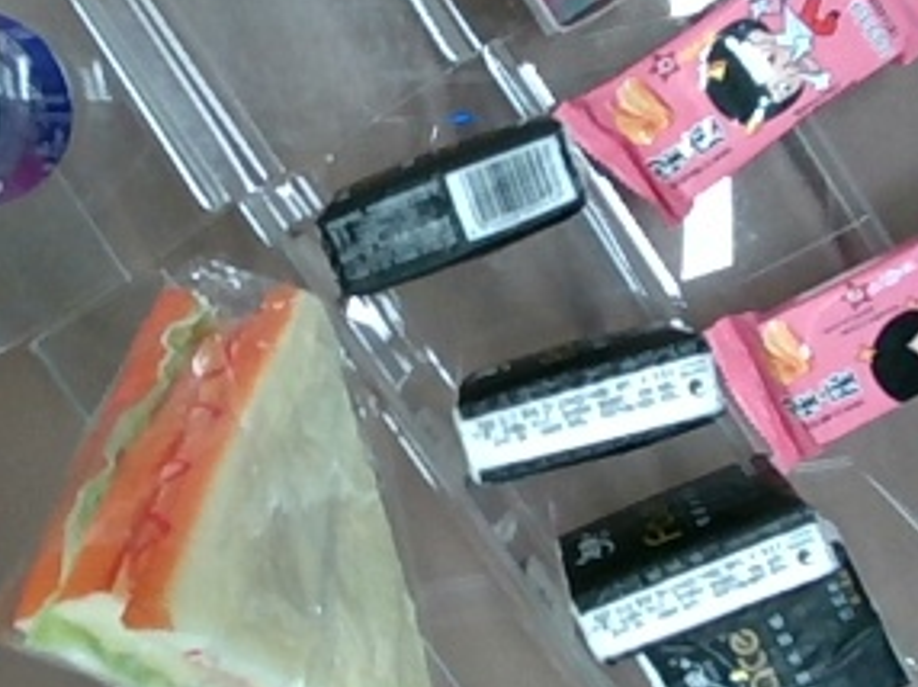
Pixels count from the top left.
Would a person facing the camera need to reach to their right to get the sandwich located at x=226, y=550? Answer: yes
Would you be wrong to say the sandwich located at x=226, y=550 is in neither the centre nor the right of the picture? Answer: no
